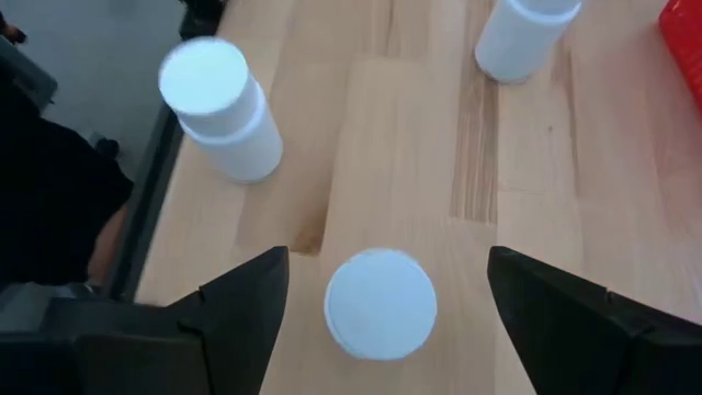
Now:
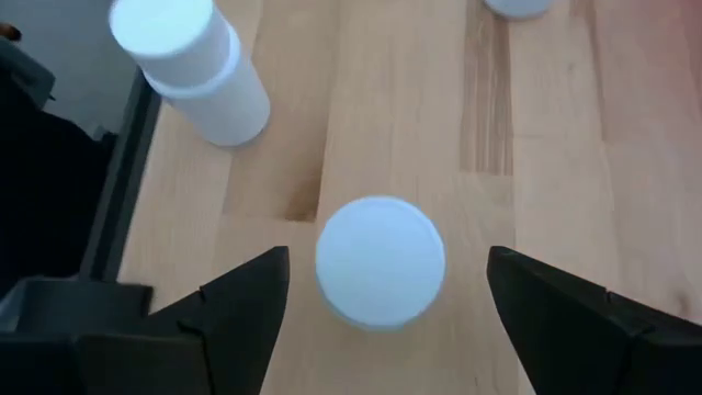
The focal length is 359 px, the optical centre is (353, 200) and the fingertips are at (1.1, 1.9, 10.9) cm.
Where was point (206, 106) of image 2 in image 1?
[231, 151]
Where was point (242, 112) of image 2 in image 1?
[260, 156]
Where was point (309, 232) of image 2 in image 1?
[314, 264]
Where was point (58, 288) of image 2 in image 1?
[80, 306]
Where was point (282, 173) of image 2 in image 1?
[291, 210]
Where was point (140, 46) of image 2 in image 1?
[184, 104]
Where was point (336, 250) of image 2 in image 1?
[344, 291]
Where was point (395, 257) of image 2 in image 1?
[397, 301]
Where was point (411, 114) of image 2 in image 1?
[409, 162]
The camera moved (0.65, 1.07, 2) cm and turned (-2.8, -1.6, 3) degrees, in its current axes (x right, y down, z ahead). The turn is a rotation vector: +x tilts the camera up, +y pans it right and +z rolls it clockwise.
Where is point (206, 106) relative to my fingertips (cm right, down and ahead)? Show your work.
In image 1: (231, 151)
Lens distortion: small
Without the rotation = (231, 151) rotated by (2.8, 1.6, -3) degrees = (238, 140)
Parallax in y = 140 - 106 = 34 px
Pixels from centre = 140 - 200 = -60 px
Depth = (focal length * move down - pixels from centre * move ahead) / parallax = (359 * 1.07 - (-60) * 2) / 34 = (384.13 - (-120)) / 34 = 504.13 / 34 = 14.8 cm
Right of the camera = (x - centre x) * depth / focal length = (206 - 353) * 14.8 / 359 = -6.1 cm
Down from the camera = (y - centre y) * depth / focal length = (106 - 200) * 14.8 / 359 = -3.9 cm
Offset = (right, down, depth) - fingertips = (-6.1, -3.9, 14.8) - (1.1, 1.9, 10.9) = (-7.2, -5.8, 3.9) cm
Would closing now pinch that exact spot? no
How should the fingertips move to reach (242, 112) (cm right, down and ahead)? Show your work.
In image 1: (260, 156)
Lens distortion: small
Without the rotation = (260, 156) rotated by (2.8, 1.6, -3) degrees = (267, 143)
Parallax in y = 143 - 112 = 31 px
Pixels from centre = 143 - 200 = -57 px
Depth = (focal length * move down - pixels from centre * move ahead) / parallax = (359 * 1.07 - (-57) * 2) / 31 = (384.13 - (-114)) / 31 = 498.13 / 31 = 16.1 cm
Right of the camera = (x - centre x) * depth / focal length = (242 - 353) * 16.1 / 359 = -5.0 cm
Down from the camera = (y - centre y) * depth / focal length = (112 - 200) * 16.1 / 359 = -3.9 cm
Offset = (right, down, depth) - fingertips = (-5.0, -3.9, 16.1) - (1.1, 1.9, 10.9) = (-6.1, -5.8, 5.2) cm
Would closing now pinch that exact spot? no
